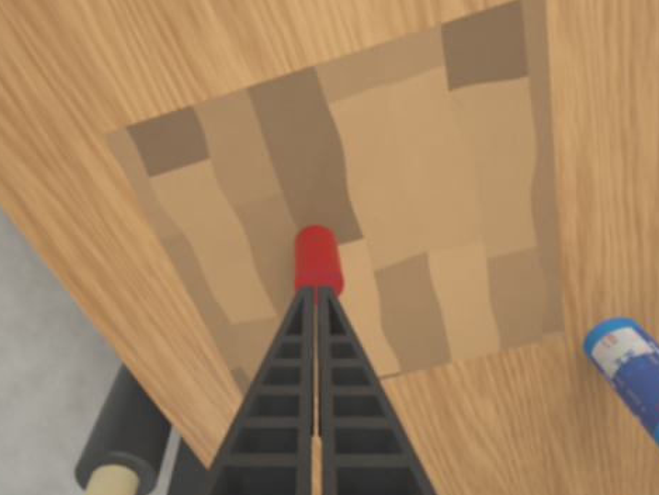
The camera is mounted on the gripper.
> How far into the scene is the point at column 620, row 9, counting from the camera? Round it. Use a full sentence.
From the viewpoint of this photo, the point at column 620, row 9 is 32cm away.
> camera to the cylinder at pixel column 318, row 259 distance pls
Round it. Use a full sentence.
The range from the camera to the cylinder at pixel column 318, row 259 is 34cm.
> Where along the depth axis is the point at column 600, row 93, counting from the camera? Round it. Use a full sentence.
The depth at the point at column 600, row 93 is 35cm.
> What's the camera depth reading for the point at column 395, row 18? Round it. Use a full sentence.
The point at column 395, row 18 has a depth from the camera of 31cm.
